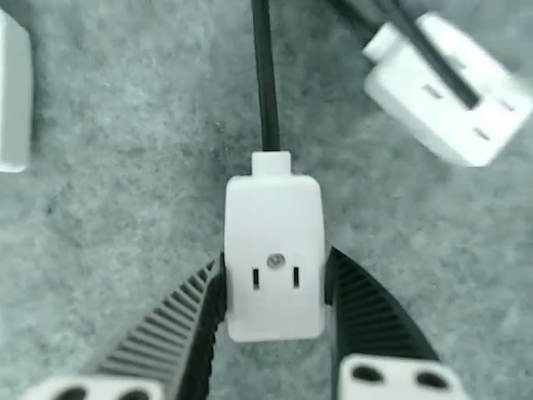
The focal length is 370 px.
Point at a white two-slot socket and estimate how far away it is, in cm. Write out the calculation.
Pixel: (275, 237)
Edge pixels: (271, 152), (278, 339)
Apparent span = √((278 - 271)² + (339 - 152)²) = 187 px
Physical span ≈ 5.6 cm
Depth = focal length × physical span / apparent span = 370 × 5.6 / 187 = 11.1 cm
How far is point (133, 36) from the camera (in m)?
0.130
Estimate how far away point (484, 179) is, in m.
0.148
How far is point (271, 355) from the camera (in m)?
0.153
